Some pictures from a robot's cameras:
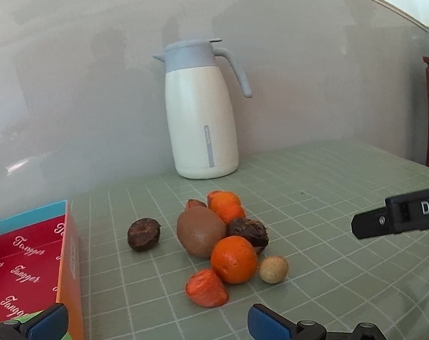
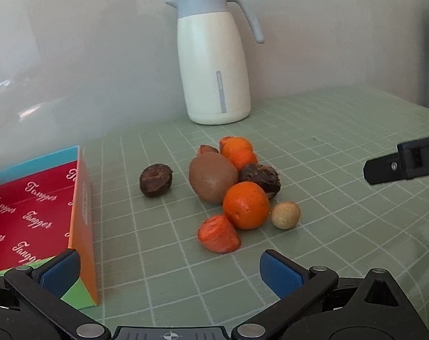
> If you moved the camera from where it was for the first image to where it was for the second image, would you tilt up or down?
Down.
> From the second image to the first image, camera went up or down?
Up.
